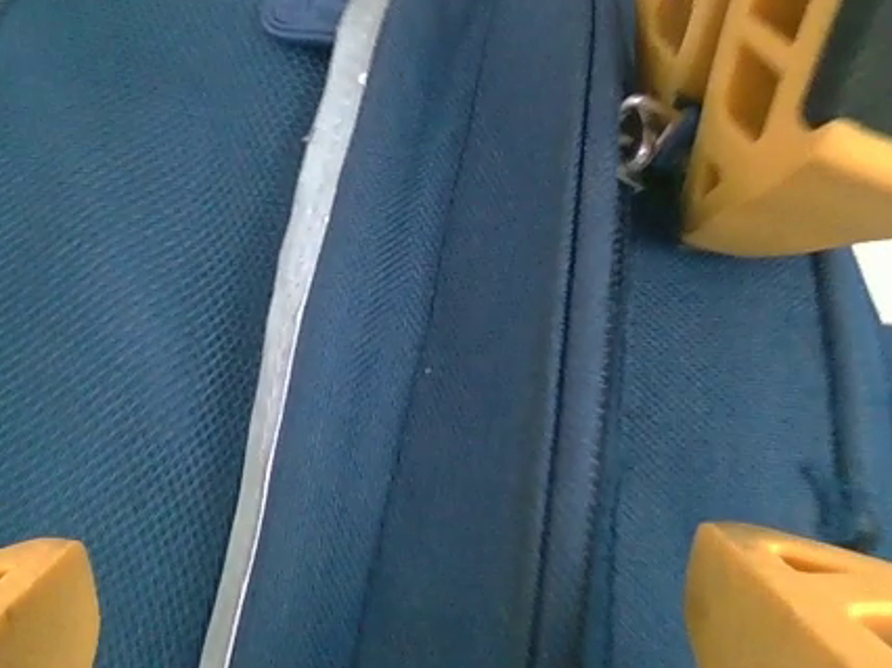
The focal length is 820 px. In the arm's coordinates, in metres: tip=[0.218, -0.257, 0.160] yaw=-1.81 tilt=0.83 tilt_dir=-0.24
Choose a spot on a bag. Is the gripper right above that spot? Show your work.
Bag: pixel (176, 208)
Going straight down, the gripper lands at: (380, 570)
Gap right in the image ≈ -0.038 m
Gap up in the image ≈ 0.063 m
Image right, in the arm's axes = (cos(yaw), sin(yaw)) = (cos(-1.81), sin(-1.81)) = (-0.237, -0.972)
Image up, in the arm's axes = (-sin(yaw), cos(yaw)) = (0.972, -0.237)
Move = gap right × image right + gap up × image up = -0.038 × (-0.237, -0.972) + 0.063 × (0.972, -0.237) = (0.070, 0.022) m
Target = tip + move = (0.218, -0.257) + (0.070, 0.022) = (0.288, -0.235) m
Distance to move = √(0.070² + 0.022²) = 0.073 m
Lined up (within 0.02 m)? 0.073 ≥ 0.02, so no
